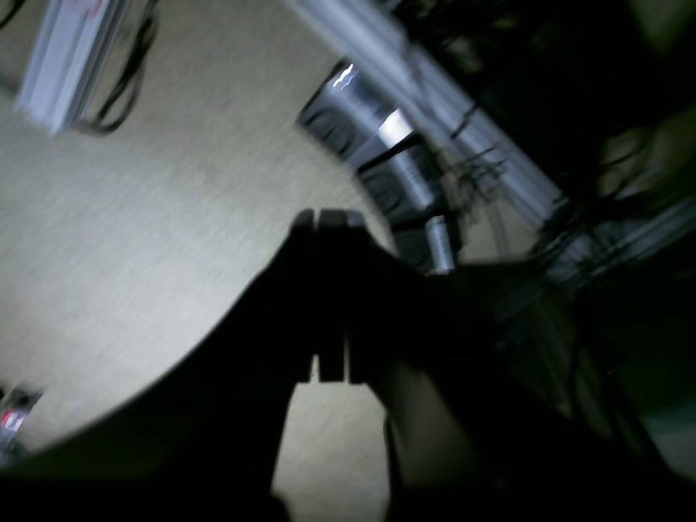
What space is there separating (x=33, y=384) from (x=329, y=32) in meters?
1.154

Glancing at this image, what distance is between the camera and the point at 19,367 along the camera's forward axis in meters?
0.989

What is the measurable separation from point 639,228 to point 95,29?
2.614 feet

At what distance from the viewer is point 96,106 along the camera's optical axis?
0.596 m

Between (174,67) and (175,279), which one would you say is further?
(175,279)

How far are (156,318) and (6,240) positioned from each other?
1.043 feet

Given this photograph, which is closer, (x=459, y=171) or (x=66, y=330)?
(x=459, y=171)

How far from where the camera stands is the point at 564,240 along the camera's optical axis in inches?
24.86

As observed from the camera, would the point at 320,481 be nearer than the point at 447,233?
No

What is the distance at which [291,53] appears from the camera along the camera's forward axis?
1.791 ft

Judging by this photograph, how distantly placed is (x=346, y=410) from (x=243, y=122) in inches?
28.30

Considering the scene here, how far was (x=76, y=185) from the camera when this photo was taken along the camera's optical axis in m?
0.683

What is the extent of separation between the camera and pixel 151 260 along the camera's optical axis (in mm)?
773

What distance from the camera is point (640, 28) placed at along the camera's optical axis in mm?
466

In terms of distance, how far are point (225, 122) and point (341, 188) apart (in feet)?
0.682

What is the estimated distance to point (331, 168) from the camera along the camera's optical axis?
0.648 metres

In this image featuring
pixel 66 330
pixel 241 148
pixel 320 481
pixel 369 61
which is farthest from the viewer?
pixel 320 481

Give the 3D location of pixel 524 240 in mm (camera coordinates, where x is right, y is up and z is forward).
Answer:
(286, 34, 651)

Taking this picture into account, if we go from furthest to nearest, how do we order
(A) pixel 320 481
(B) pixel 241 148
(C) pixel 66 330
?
(A) pixel 320 481 > (C) pixel 66 330 > (B) pixel 241 148

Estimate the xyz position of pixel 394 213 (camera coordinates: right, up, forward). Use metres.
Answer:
(0.075, 0.077, 0.644)

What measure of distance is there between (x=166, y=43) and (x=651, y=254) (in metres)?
0.792

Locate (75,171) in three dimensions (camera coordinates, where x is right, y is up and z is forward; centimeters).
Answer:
(-46.6, 15.3, 66.5)

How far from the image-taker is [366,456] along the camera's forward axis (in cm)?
109.6
